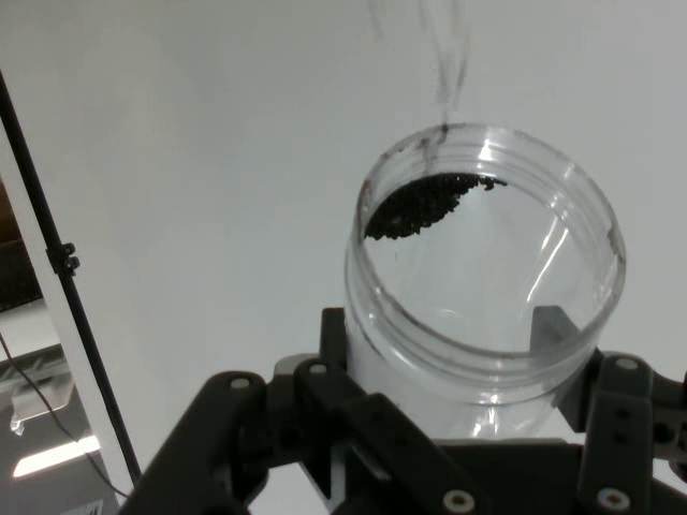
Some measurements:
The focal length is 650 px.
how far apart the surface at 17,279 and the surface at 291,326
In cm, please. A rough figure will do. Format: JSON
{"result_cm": 103}
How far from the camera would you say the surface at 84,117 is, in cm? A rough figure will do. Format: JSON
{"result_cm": 97}
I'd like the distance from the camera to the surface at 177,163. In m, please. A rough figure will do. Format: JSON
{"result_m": 1.00}
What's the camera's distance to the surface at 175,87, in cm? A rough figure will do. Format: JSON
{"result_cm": 97}
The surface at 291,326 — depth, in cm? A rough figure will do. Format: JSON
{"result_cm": 107}
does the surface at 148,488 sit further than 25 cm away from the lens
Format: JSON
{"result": false}
